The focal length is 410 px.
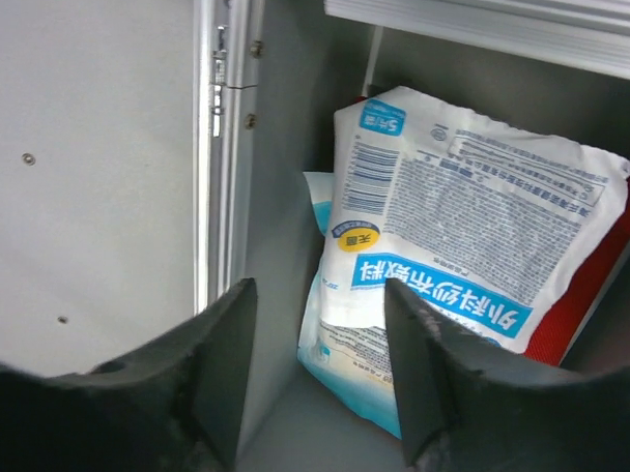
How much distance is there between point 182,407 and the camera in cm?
6.8

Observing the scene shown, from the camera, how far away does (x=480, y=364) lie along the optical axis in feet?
0.233

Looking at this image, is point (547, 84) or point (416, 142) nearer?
point (416, 142)

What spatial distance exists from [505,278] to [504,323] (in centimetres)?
1.9

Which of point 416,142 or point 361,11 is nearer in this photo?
point 361,11

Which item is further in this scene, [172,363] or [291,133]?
[291,133]

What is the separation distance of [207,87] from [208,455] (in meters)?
0.091

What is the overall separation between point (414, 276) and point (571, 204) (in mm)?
63

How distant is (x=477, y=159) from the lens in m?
0.128

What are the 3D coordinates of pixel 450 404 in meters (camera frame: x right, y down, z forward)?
(0.023, 0.029, 0.069)

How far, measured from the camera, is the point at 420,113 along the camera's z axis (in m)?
0.129

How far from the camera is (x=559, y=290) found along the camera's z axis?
5.10 inches

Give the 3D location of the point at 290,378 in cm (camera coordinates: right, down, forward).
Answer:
(-1.6, 9.5, 27.0)

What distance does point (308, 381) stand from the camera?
0.277 m

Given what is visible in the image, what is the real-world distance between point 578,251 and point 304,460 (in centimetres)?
19.0

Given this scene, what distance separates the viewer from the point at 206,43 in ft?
0.346

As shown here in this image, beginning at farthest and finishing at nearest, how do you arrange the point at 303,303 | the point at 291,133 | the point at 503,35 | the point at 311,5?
1. the point at 303,303
2. the point at 291,133
3. the point at 311,5
4. the point at 503,35

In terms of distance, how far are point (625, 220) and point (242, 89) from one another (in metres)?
0.157

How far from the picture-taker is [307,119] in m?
0.160

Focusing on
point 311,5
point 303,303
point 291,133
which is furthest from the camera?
point 303,303

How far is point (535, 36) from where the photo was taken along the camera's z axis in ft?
0.284

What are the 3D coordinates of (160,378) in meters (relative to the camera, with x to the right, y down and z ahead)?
(-0.024, 0.022, 0.064)

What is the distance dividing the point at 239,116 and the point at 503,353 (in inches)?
3.68
